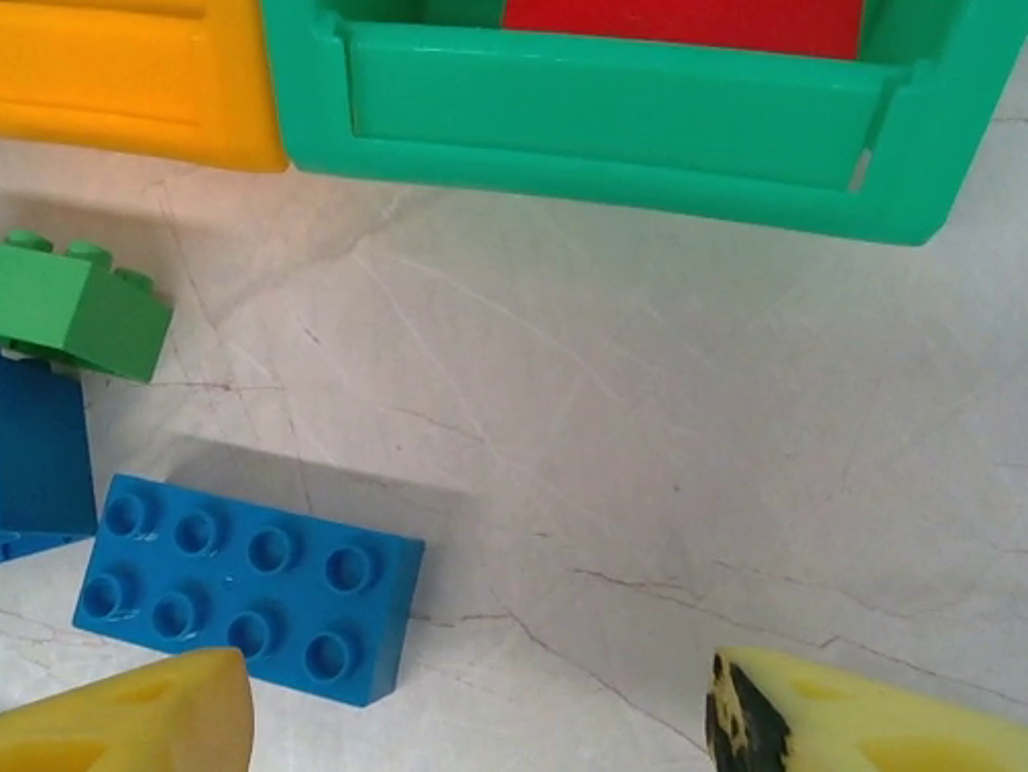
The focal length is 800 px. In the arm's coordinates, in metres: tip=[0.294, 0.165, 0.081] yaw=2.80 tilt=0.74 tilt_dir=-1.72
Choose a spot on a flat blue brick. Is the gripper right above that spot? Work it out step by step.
Flat blue brick: at (251, 585)
Going straight down, the gripper lands at: (536, 652)
Gap right in the image: about -0.052 m
Gap up in the image: about 0.013 m
Image right, in the arm's axes = (cos(yaw), sin(yaw)) = (cos(2.80), sin(2.80)) = (-0.942, 0.335)
Image up, in the arm's axes = (-sin(yaw), cos(yaw)) = (-0.335, -0.942)
Move = gap right * image right + gap up * image up = -0.052 * (-0.942, 0.335) + 0.013 * (-0.335, -0.942) = (0.045, -0.030) m
Goal = tip + move = (0.294, 0.165) + (0.045, -0.030) = (0.339, 0.135) m
Distance to move = sqrt(0.045^2 + (-0.030)^2) = 0.054 m
Lined up (within 0.02 m)? 0.054 >= 0.02, so no
